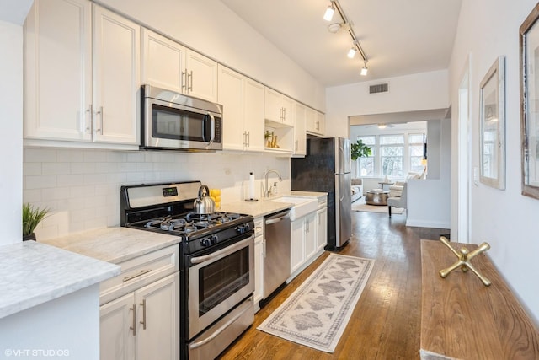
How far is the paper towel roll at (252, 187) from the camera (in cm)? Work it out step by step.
Opposite edges: (251, 171), (251, 199)
Actual span ≈ 32.2 cm
Apparent span = 199 − 171 = 28 px
Focal length ≈ 290 px
Depth = focal length × actual span / apparent span = 290 × 32.2 / 28 = 333.5 cm
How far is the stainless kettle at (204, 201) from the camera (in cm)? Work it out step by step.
Opposite edges: (204, 184), (204, 214)
Actual span ≈ 25.0 cm
Apparent span = 214 − 184 = 30 px
Depth = focal length × actual span / apparent span = 290 × 25.0 / 30 = 241.7 cm
